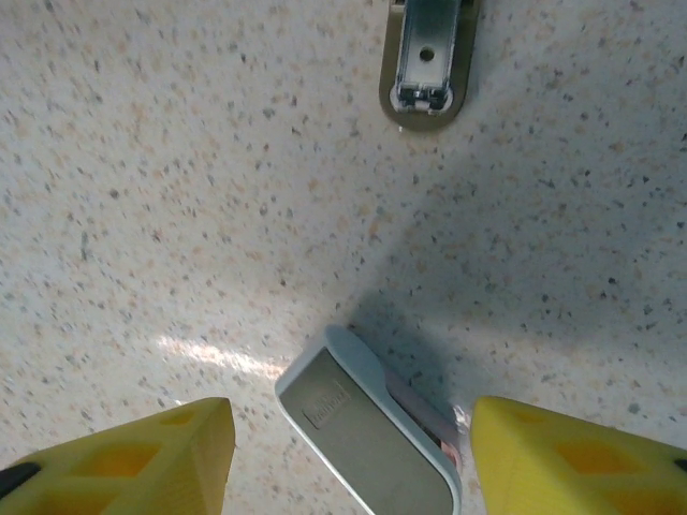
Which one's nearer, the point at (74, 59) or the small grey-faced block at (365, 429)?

small grey-faced block at (365, 429)

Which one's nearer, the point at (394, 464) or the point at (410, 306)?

point at (394, 464)

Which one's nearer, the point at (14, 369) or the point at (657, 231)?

point at (657, 231)

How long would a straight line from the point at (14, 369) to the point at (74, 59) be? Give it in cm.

13.6

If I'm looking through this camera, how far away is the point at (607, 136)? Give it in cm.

13.0

